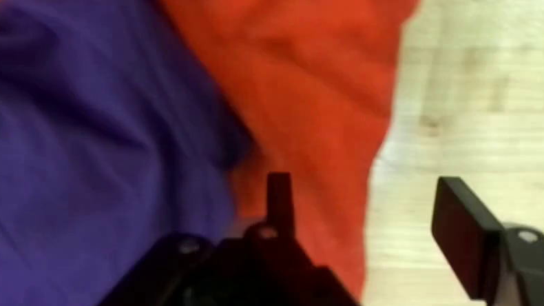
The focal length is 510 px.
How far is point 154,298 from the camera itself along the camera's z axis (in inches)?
3.83

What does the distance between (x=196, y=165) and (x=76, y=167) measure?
4.4cm

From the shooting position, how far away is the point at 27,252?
0.21 meters

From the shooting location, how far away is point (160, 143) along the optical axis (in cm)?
17.1

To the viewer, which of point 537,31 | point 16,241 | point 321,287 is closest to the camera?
point 321,287

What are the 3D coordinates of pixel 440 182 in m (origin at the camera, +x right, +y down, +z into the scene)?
(0.056, 0.010, 0.168)

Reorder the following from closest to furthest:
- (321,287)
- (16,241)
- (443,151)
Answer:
(321,287)
(443,151)
(16,241)

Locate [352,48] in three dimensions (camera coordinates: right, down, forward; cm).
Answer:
(2.6, -3.4, 16.4)

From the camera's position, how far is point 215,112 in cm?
17.3

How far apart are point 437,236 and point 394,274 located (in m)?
0.05

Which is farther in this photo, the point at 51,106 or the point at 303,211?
the point at 303,211

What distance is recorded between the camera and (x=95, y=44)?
0.514 feet

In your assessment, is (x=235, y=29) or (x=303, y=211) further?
(x=303, y=211)

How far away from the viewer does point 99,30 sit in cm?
15.4

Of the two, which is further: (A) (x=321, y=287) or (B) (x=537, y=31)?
(B) (x=537, y=31)

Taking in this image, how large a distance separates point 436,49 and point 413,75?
0.036 ft

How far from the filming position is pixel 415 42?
0.523 ft

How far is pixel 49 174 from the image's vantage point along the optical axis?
18.2 centimetres

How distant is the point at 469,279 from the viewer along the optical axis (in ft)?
0.46

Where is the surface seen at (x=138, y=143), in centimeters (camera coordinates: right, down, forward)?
(-4.5, -0.3, 17.1)

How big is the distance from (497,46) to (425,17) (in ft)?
0.08

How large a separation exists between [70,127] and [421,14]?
121 millimetres

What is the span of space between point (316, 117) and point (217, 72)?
0.04m
